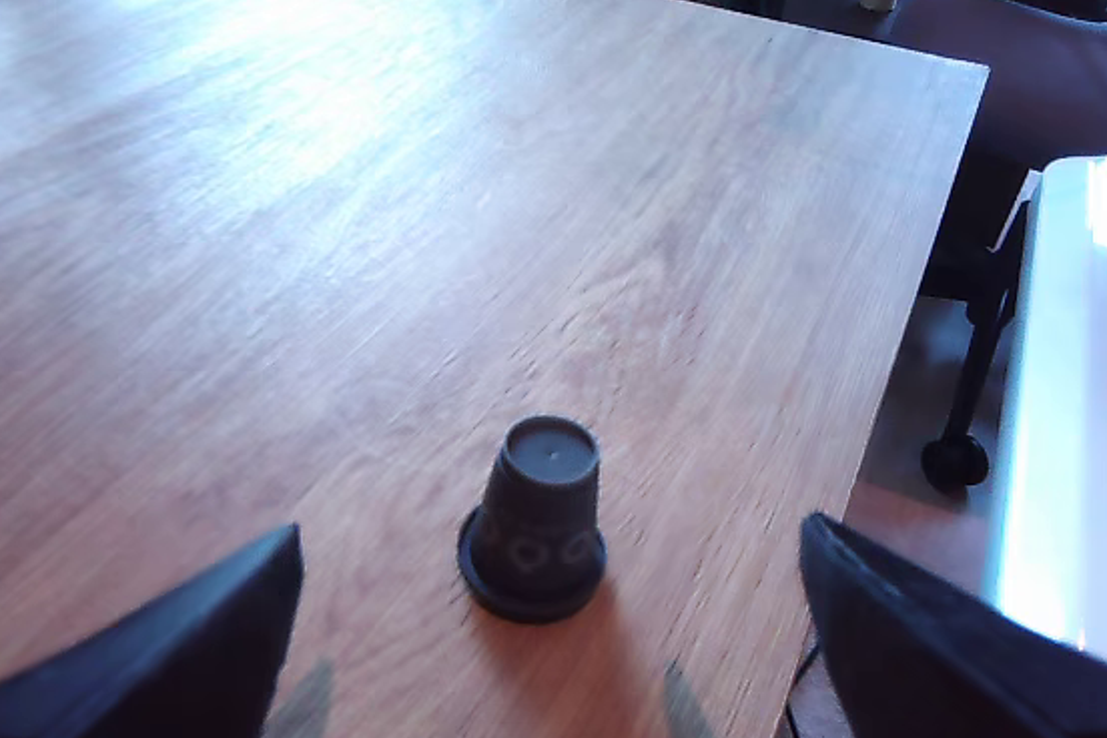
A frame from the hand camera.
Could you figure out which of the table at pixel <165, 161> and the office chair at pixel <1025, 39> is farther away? the office chair
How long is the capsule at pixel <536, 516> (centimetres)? 4.8 centimetres
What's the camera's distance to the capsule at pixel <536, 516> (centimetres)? 19.9 centimetres
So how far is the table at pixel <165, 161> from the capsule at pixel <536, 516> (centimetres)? 25.0 centimetres
